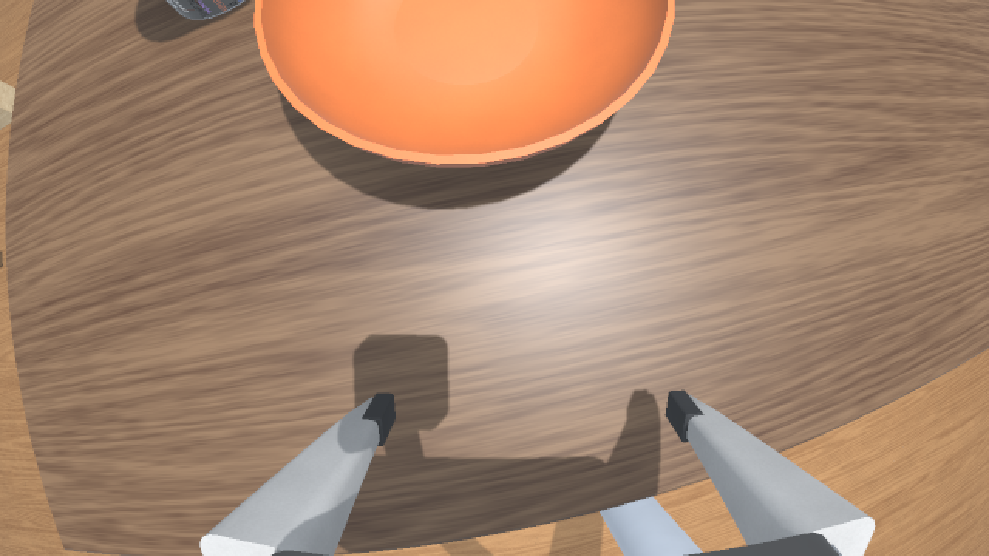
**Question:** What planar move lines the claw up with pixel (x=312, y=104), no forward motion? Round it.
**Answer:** left 8 cm; up 11 cm

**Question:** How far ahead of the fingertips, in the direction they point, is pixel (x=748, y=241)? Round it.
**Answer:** approx. 5 cm

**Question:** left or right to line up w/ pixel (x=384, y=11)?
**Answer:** left

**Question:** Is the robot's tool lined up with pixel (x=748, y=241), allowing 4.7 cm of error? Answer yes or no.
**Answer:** no

